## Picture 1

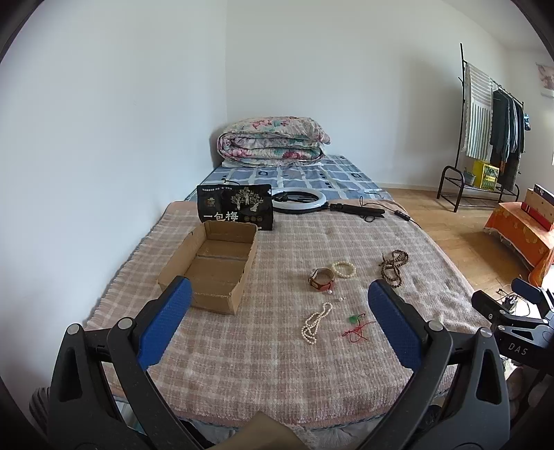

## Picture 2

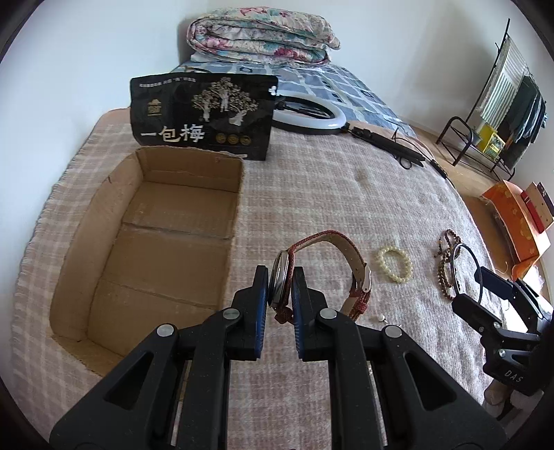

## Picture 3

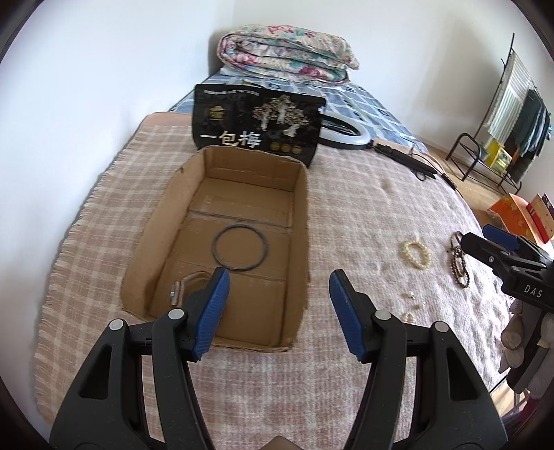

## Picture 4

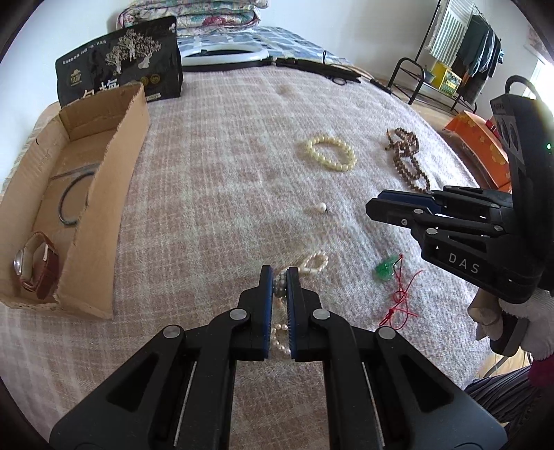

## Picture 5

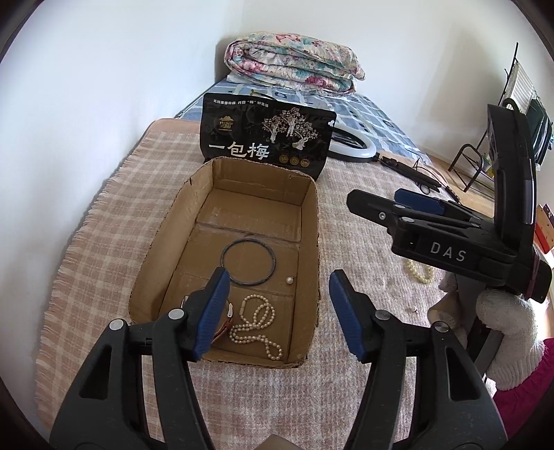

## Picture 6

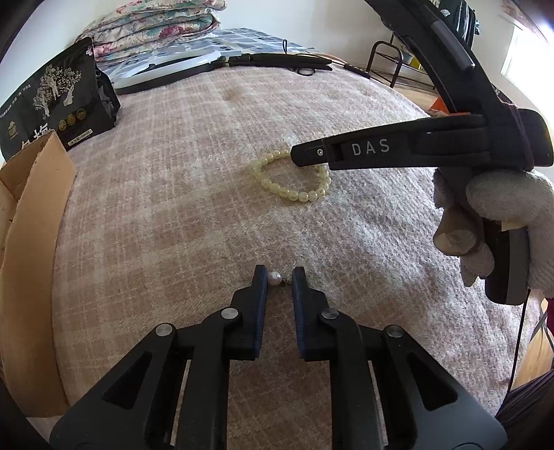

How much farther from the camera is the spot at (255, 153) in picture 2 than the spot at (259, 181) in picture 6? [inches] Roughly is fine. 7in
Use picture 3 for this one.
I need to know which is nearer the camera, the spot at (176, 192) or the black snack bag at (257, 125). the spot at (176, 192)
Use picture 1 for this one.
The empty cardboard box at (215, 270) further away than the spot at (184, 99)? nope
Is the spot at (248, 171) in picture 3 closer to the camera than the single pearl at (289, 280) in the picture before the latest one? nope
